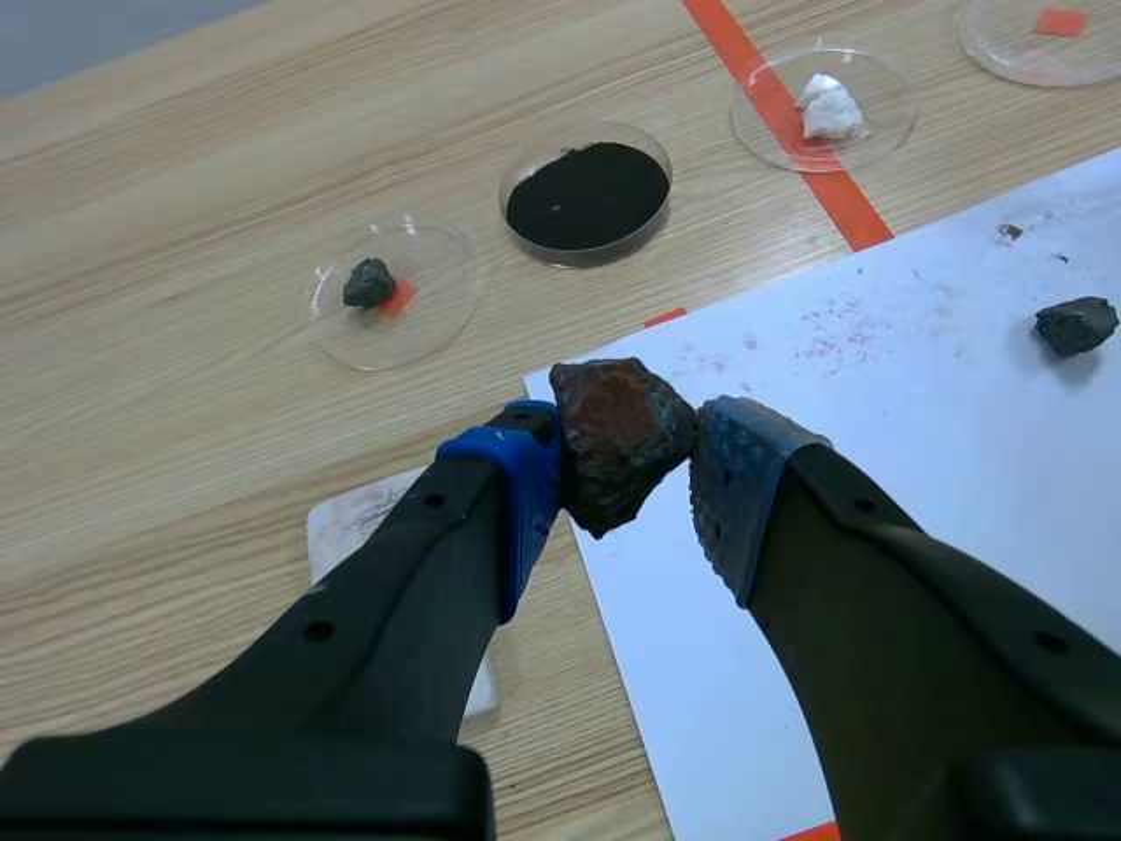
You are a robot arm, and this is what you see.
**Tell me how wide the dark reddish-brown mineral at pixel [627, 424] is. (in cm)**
~2.5 cm

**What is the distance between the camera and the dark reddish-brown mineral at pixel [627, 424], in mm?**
~125 mm

